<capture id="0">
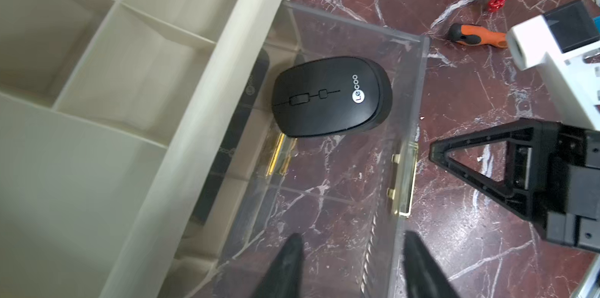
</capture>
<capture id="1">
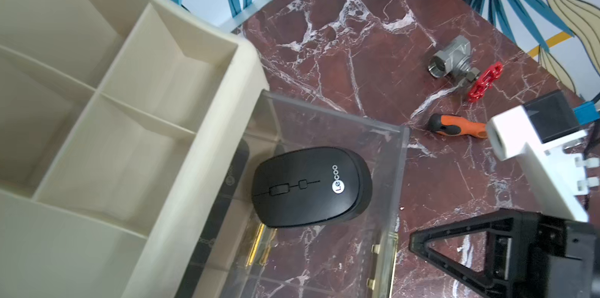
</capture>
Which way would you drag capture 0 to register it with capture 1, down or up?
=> Down.
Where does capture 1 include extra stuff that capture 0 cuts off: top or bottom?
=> Top.
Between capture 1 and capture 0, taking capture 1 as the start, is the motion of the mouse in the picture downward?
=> No.
